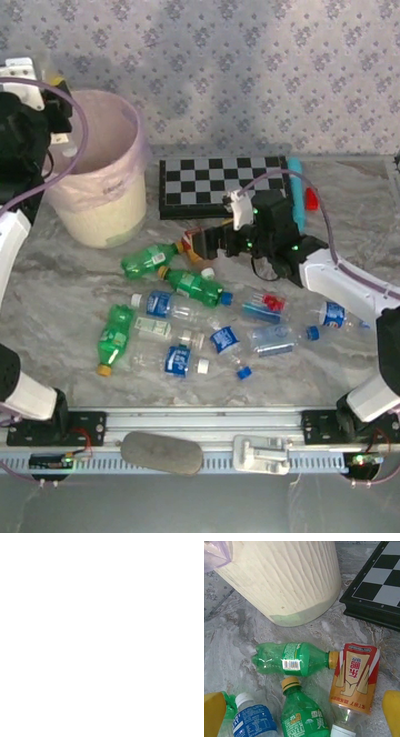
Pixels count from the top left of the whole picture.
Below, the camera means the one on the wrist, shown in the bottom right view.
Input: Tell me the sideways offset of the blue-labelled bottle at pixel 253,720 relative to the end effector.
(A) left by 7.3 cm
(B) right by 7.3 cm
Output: (A)
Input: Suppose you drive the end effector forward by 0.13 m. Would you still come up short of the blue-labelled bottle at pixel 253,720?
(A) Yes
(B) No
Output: (B)
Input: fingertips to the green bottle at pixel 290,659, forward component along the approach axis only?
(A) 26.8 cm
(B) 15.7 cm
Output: (B)
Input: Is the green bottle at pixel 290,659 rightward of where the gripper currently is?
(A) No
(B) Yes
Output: (A)
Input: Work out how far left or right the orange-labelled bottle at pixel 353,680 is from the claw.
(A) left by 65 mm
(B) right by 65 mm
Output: (B)
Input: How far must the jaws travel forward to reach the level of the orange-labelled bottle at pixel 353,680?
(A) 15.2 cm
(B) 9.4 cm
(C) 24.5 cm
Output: (B)
